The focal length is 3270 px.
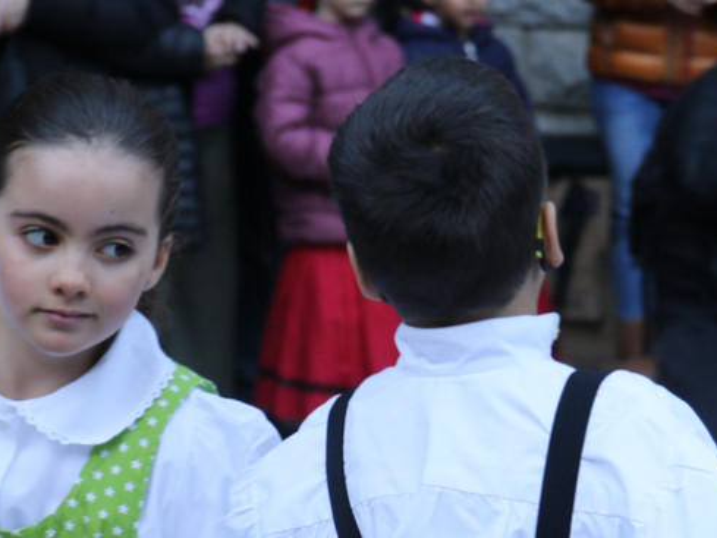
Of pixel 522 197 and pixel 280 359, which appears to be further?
pixel 280 359

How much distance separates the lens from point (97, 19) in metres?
7.71

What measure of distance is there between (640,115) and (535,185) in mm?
6119

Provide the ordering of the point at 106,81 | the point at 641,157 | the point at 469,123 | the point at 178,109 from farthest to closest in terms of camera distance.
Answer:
the point at 641,157
the point at 178,109
the point at 106,81
the point at 469,123

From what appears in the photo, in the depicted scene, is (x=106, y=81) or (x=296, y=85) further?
(x=296, y=85)

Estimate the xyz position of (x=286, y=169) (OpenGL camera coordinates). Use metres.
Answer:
(-0.18, 0.25, -8.28)

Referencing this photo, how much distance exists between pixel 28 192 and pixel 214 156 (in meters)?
4.46

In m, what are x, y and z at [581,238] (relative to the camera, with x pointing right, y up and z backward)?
(0.73, 0.10, -10.75)

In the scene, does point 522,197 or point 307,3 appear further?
point 307,3

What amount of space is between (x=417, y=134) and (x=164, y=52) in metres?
4.47

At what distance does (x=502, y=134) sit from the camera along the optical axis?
11.4ft

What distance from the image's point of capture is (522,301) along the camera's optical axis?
3.63 metres

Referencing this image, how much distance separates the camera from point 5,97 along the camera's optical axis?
7.44 m

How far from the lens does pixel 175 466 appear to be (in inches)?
163

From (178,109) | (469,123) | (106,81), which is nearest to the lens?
(469,123)

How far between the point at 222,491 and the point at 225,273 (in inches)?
177

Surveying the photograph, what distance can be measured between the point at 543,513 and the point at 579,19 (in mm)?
7789

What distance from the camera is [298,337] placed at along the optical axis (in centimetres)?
837

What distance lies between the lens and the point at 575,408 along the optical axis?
3429 mm

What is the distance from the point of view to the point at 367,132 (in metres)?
3.56

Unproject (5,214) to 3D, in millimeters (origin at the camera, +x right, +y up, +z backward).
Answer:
(-446, 69, -4131)

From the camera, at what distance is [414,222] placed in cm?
349

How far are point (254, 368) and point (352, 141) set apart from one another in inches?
234
